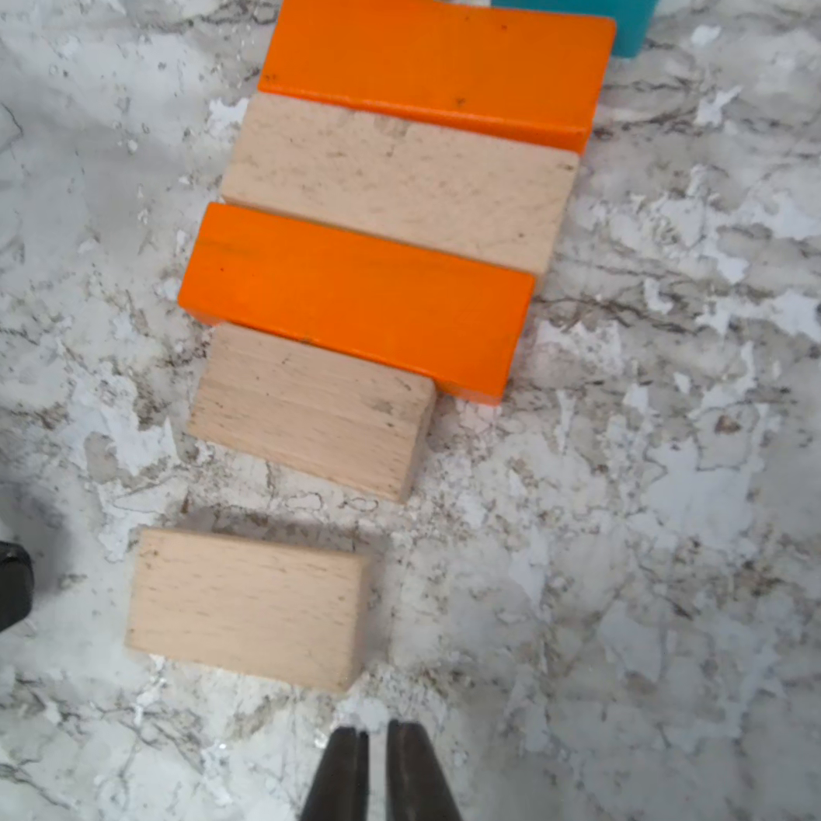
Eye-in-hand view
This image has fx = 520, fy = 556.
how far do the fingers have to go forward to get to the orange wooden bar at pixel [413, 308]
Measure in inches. 2.6 inches.
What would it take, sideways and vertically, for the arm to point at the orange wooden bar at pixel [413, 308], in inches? 0.5 inches to the right, 2.5 inches up.
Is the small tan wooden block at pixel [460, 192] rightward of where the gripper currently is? Yes.
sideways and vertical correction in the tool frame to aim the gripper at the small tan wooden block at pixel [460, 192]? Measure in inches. 0.9 inches to the right, 3.4 inches up.
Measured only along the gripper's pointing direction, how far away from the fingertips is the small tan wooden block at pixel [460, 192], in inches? 3.1 inches.
